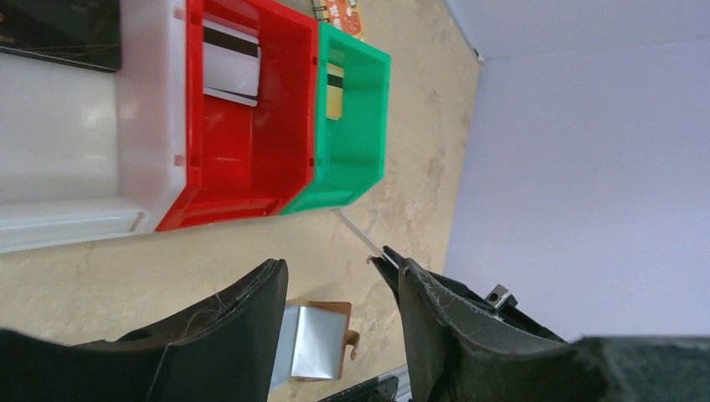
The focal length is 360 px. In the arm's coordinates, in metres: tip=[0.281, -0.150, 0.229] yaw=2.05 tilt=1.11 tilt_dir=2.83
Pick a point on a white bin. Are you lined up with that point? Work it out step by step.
White bin: at (92, 125)
Where the gripper would land, going straight down: (143, 218)
Offset right in the picture ≈ -0.010 m
Offset up in the picture ≈ 0.064 m
Picture right, in the arm's axes = (cos(yaw), sin(yaw)) = (cos(2.05), sin(2.05)) = (-0.461, 0.887)
Picture up, in the arm's axes = (-sin(yaw), cos(yaw)) = (-0.887, -0.461)
Move = offset right × picture right + offset up × picture up = -0.010 × (-0.461, 0.887) + 0.064 × (-0.887, -0.461) = (-0.052, -0.038) m
Goal = tip + move = (0.281, -0.150) + (-0.052, -0.038) = (0.229, -0.188) m
Distance to move = √((-0.052)² + (-0.038)²) = 0.064 m
Lined up (within 0.02 m)? 0.064 ≥ 0.02, so no
